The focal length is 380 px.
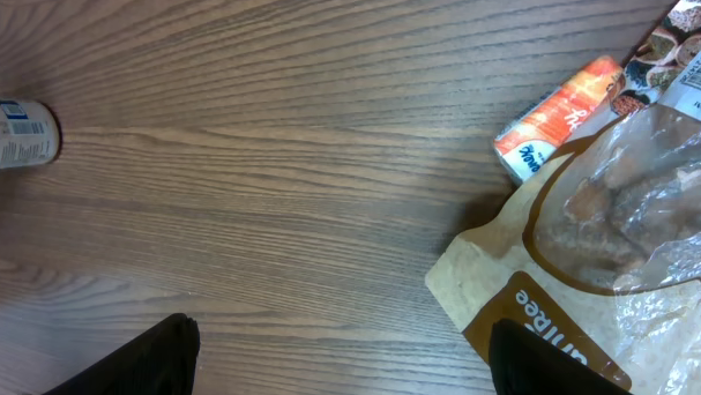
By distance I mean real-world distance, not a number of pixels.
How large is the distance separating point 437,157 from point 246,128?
0.519 feet

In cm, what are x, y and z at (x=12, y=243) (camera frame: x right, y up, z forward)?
(-41.4, -5.6, 45.5)

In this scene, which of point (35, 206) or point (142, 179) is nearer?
point (142, 179)

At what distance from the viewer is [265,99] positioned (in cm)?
30.1

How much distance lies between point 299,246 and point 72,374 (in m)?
0.388

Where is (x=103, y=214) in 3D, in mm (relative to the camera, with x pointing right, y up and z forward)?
(-259, -18, 391)

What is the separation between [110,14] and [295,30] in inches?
7.49

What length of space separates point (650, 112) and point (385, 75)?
155mm

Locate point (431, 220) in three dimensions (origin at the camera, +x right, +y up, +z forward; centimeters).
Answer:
(5.9, -1.6, 27.4)

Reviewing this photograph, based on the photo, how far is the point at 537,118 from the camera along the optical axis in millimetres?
217

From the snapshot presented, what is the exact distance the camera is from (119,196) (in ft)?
1.241

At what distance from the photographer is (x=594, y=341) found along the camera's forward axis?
0.569ft

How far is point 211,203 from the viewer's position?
13.35 inches

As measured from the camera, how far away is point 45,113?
1.229ft

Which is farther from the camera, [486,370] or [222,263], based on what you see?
[222,263]

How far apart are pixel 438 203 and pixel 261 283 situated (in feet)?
0.572

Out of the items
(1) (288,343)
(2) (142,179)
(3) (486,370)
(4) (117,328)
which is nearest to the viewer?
(3) (486,370)

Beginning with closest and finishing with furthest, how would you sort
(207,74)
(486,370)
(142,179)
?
1. (486,370)
2. (207,74)
3. (142,179)

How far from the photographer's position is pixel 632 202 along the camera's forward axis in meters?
0.176

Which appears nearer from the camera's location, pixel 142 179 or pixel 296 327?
pixel 296 327

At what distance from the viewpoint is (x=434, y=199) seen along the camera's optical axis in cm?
27.0

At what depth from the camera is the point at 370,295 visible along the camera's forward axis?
30.3cm

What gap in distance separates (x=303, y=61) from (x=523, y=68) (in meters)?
0.155
